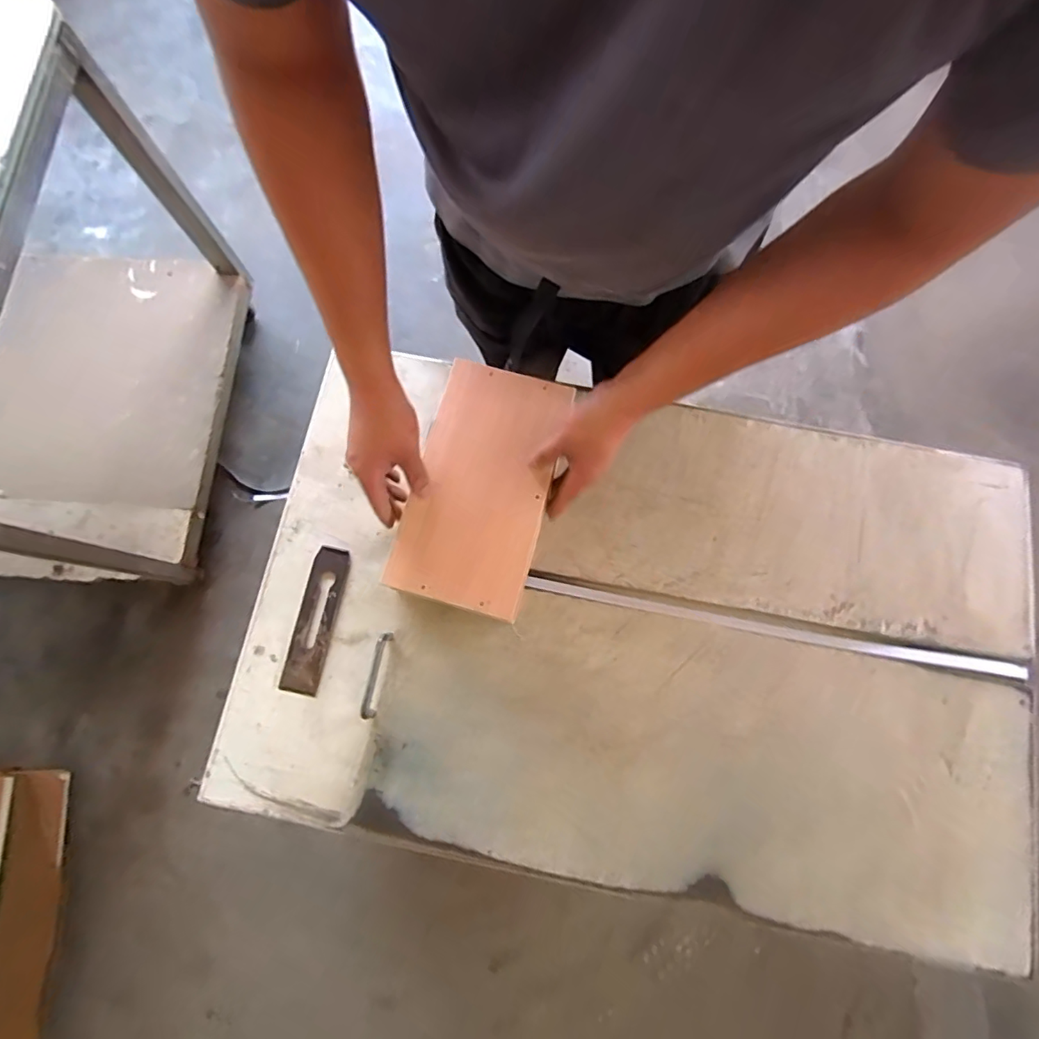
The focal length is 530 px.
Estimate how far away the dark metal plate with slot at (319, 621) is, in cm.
61.2
